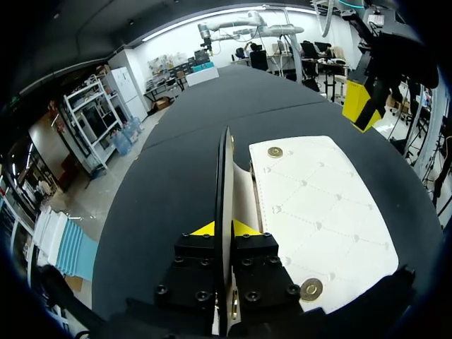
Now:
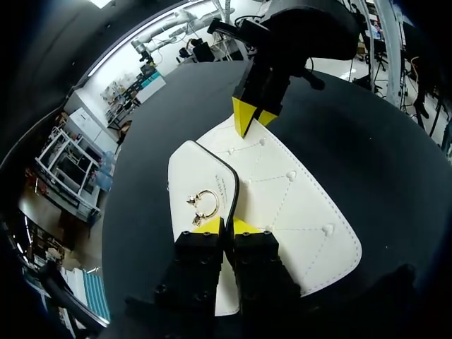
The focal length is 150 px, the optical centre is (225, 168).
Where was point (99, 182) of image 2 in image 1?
[117, 142]
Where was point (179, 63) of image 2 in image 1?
[232, 61]
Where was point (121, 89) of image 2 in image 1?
[169, 64]
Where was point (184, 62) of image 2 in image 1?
[238, 62]
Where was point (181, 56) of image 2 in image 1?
[236, 55]
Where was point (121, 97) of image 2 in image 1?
[167, 72]
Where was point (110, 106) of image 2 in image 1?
[153, 77]
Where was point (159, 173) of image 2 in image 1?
[203, 167]
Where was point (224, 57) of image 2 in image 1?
[277, 71]
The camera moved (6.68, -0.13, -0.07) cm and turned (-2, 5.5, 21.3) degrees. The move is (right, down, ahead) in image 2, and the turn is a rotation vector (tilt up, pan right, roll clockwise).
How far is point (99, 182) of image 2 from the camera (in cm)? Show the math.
Match in image 1: (117, 142)
Lens distortion: too large to triangulate
Estimated depth ≈ 213.7 cm
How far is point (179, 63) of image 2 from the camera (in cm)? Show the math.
Match in image 1: (232, 61)
Lens distortion: too large to triangulate
Estimated depth ≈ 379.4 cm
